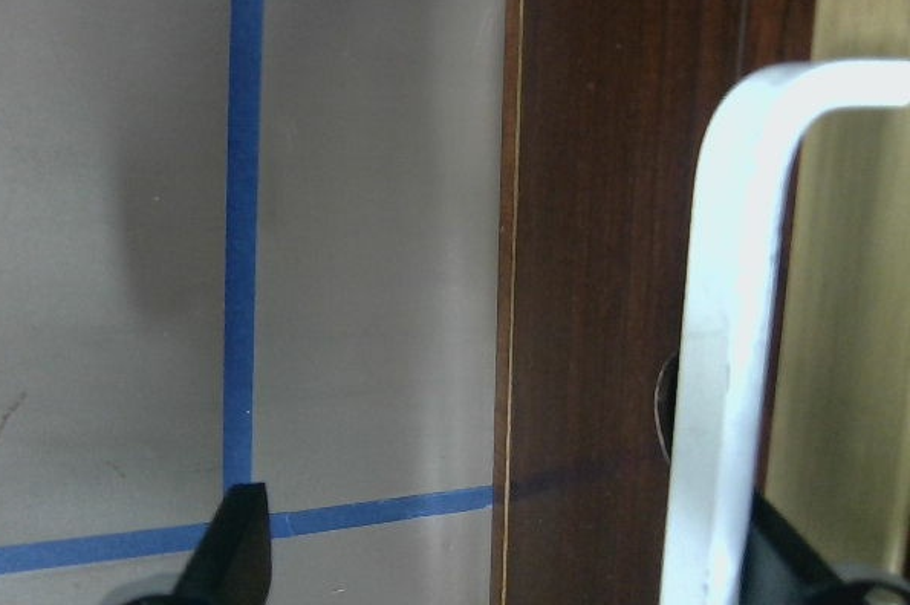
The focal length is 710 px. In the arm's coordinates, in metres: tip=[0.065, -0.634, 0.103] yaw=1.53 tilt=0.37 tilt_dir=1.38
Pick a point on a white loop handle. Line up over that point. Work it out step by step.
White loop handle: at (725, 329)
Where the gripper would land: (357, 355)
Offset right in the picture ≈ 0.030 m
Offset up in the picture ≈ 0.045 m
Picture right, in the arm's axes = (cos(yaw), sin(yaw)) = (cos(1.53), sin(1.53)) = (0.041, 0.999)
Picture up, in the arm's axes = (-sin(yaw), cos(yaw)) = (-0.999, 0.041)
Move = offset right × picture right + offset up × picture up = 0.030 × (0.041, 0.999) + 0.045 × (-0.999, 0.041) = (-0.044, 0.032) m
Goal = tip + move = (0.065, -0.634) + (-0.044, 0.032) = (0.021, -0.602) m
Length of the move = √((-0.044)² + 0.032²) = 0.054 m
Lined up before moving (within 0.02 m)? 0.054 ≥ 0.02, so no
